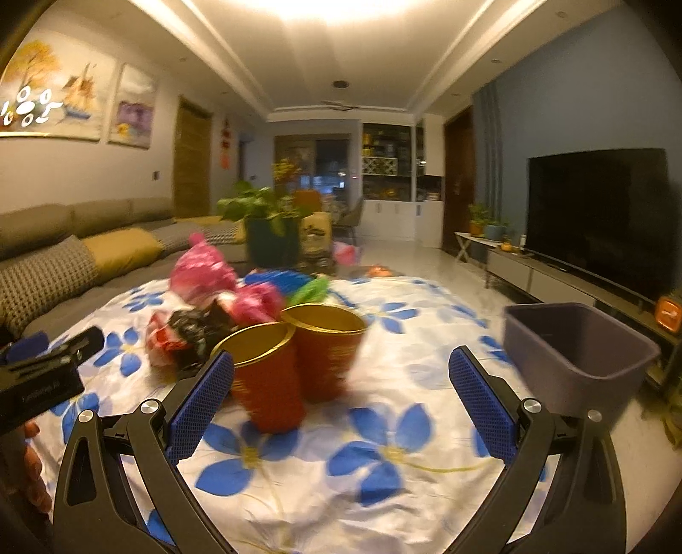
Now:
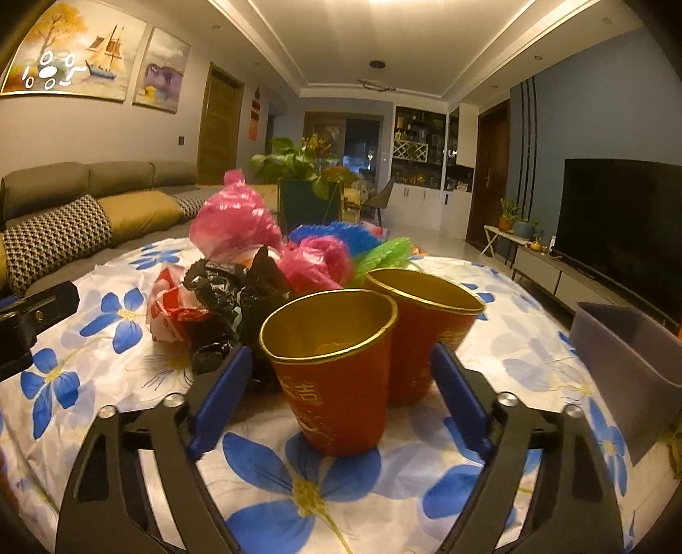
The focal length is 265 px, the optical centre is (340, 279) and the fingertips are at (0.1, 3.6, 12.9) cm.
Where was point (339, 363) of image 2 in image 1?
[249, 369]
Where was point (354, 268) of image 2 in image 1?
[286, 304]
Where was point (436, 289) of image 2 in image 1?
[331, 316]
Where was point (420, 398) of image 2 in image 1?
[336, 396]
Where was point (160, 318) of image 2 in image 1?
[155, 349]
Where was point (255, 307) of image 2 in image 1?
[212, 339]
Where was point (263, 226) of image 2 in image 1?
[221, 277]
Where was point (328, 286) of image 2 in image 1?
[261, 320]
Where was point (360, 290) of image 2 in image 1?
[278, 323]
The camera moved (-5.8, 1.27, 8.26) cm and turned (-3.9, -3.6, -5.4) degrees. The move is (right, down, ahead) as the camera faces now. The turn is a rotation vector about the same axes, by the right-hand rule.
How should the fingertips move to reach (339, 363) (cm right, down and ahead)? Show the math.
In image 1: (249, 369)
Lens distortion: too large to triangulate
Depth by eye ~ 9.8 cm
Right of the camera = (x - centre x) * depth / focal length = (339 - 340) * 9.8 / 265 = 0.0 cm
Down from the camera = (y - centre y) * depth / focal length = (363 - 279) * 9.8 / 265 = 3.1 cm
From the fingertips = (right, down, depth) - fingertips = (0.0, 3.1, 9.8) - (0.1, 3.6, 12.9) = (-0.1, -0.5, -3.1) cm
Is that point where the fingertips would close? maybe
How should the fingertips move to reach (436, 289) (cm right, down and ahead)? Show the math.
In image 1: (331, 316)
Lens distortion: small
Corrected for the turn = (331, 316) rotated by (3.9, 3.6, 5.4) degrees = (345, 298)
Parallax in x = 345 - 436 = -91 px
Pixels from centre = 345 - 340 = 5 px
Depth = (focal length * move right - pixels from centre * move ahead) / parallax = (265 * (-5.8) - 5 * 8.26) / (-91) = (-1537 - 41.3) / (-91) = -1578.3 / (-91) = 17.3 cm
Right of the camera ~ 6.6 cm
Down from the camera ~ 0.7 cm
From the fingertips = (right, down, depth) - fingertips = (6.6, 0.7, 17.3) - (0.1, 3.6, 12.9) = (6.5, -2.9, 4.4) cm
Is that point where the fingertips would close? no
